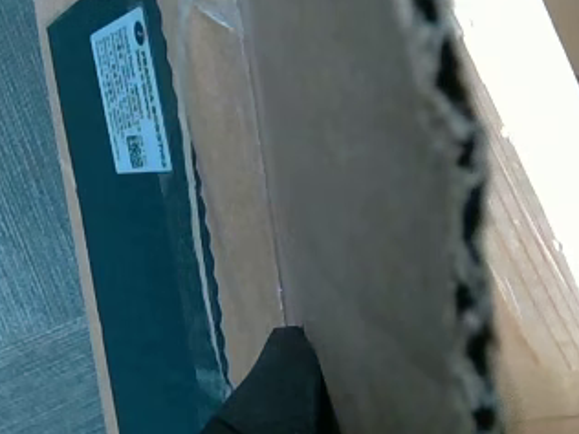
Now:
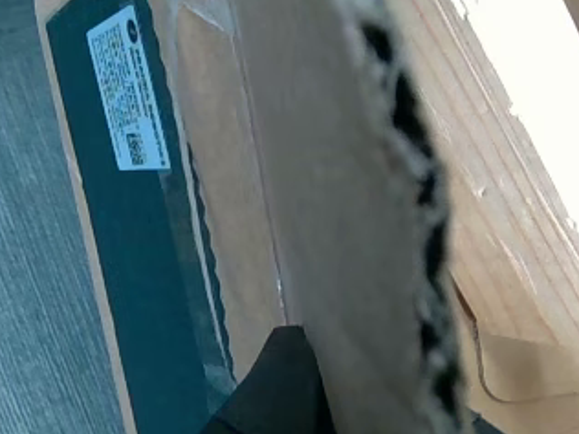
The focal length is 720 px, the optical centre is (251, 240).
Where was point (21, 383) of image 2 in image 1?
out of view
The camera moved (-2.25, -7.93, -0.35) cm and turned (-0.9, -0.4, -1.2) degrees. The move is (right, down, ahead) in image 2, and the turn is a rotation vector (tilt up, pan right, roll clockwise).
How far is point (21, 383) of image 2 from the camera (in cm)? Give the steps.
Match in image 1: out of view, so can't triangulate
Estimated depth ≈ 31.6 cm
